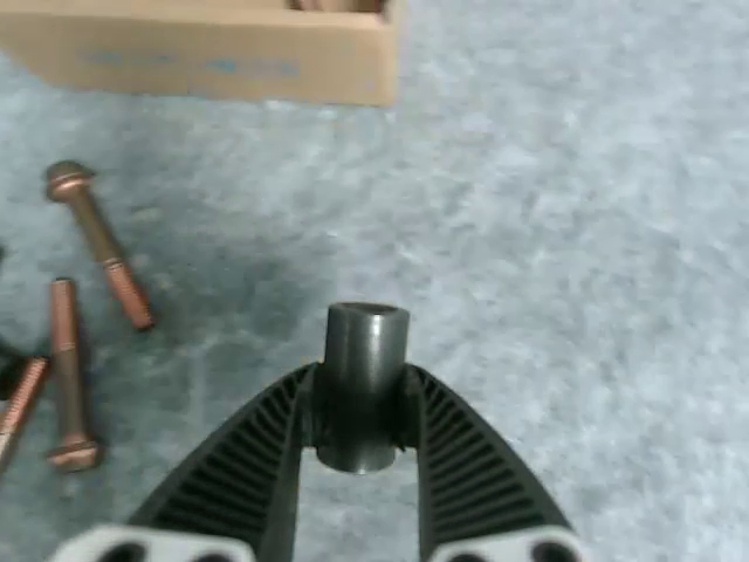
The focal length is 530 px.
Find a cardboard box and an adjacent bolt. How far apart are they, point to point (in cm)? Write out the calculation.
Cardboard box: pixel (240, 49), depth ~ 18.3 cm
Adjacent bolt: pixel (76, 453), depth ~ 19.5 cm
Offset in the image plane ~ 15.7 cm
Depth offset = 19.5 - 18.3 = 1.2 cm
Total distance = sqrt(offset in the image plane**2 + depth offset**2) = sqrt(15.7**2 + 1.2**2) = 15.7 cm
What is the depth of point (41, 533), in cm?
19.7
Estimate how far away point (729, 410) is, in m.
0.182
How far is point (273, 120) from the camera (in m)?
0.219
